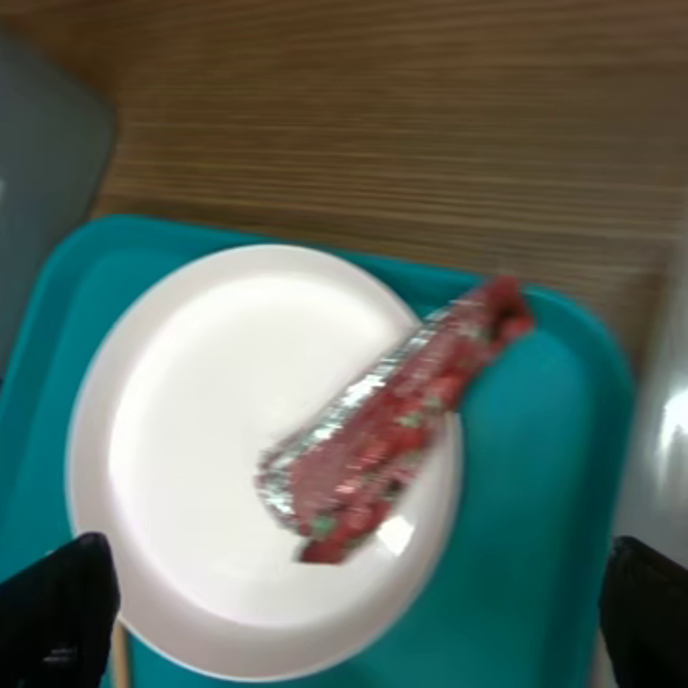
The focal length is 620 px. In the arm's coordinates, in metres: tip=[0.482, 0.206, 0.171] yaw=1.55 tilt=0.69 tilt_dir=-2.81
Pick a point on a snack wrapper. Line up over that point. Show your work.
Snack wrapper: pixel (337, 471)
Going straight down, the gripper lands at: (471, 509)
Offset right in the picture ≈ -0.048 m
Offset up in the picture ≈ 0.016 m
Picture right, in the arm's axes = (cos(yaw), sin(yaw)) = (cos(1.55), sin(1.55)) = (0.021, 1.000)
Picture up, in the arm's axes = (-sin(yaw), cos(yaw)) = (-1.000, 0.021)
Move = offset right · picture right + offset up · picture up = -0.048 · (0.021, 1.000) + 0.016 · (-1.000, 0.021) = (-0.017, -0.048) m
Target = tip + move = (0.482, 0.206) + (-0.017, -0.048) = (0.465, 0.158) m
Length of the move = √((-0.017)² + (-0.048)²) = 0.051 m
Lined up to begin with (within 0.02 m)? 0.051 ≥ 0.02, so no
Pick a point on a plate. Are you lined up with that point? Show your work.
Plate: pixel (253, 333)
Going straight down, the gripper lands at: (471, 509)
Offset right in the picture ≈ -0.102 m
Offset up in the picture ≈ 0.081 m
Picture right, in the arm's axes = (cos(yaw), sin(yaw)) = (cos(1.55), sin(1.55)) = (0.021, 1.000)
Picture up, in the arm's axes = (-sin(yaw), cos(yaw)) = (-1.000, 0.021)
Move = offset right · picture right + offset up · picture up = -0.102 · (0.021, 1.000) + 0.081 · (-1.000, 0.021) = (-0.083, -0.100) m
Target = tip + move = (0.482, 0.206) + (-0.083, -0.100) = (0.399, 0.106) m
Length of the move = √((-0.083)² + (-0.100)²) = 0.130 m
Lined up (within 0.02 m)? 0.130 ≥ 0.02, so no
